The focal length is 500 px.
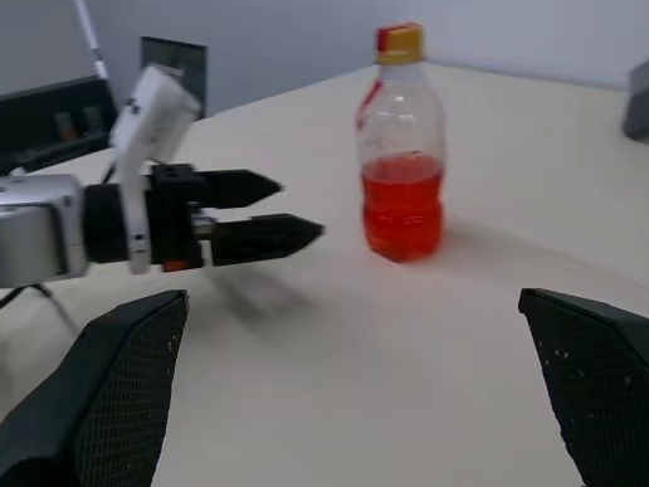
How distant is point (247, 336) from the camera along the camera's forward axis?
0.34 meters

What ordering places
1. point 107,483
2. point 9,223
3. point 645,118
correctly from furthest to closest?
point 645,118, point 9,223, point 107,483

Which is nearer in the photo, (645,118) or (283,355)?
(283,355)

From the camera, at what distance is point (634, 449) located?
0.229 feet

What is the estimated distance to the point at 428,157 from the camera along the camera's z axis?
35.3 centimetres

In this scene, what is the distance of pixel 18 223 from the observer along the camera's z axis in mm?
269

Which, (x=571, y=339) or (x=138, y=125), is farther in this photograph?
(x=138, y=125)

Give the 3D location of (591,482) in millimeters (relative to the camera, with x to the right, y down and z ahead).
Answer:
(43, 39, 80)

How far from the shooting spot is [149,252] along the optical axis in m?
0.30

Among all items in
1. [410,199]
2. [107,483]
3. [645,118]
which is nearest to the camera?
[107,483]

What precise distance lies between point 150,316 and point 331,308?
28.0cm

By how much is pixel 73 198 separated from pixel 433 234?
254mm

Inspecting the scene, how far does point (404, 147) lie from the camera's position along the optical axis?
346 millimetres

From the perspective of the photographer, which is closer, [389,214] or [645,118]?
[389,214]

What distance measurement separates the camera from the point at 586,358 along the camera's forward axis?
0.08 m

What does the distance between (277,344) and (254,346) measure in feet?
0.05

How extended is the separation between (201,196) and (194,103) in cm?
5.7

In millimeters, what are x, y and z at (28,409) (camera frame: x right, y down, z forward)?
(-36, 20, 59)

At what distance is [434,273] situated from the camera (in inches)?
15.11

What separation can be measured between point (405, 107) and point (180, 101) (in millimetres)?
147

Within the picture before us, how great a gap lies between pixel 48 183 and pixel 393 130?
221mm

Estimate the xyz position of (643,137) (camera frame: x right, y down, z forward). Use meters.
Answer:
(0.337, -0.111, 0.536)

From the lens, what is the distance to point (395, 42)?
0.33 m
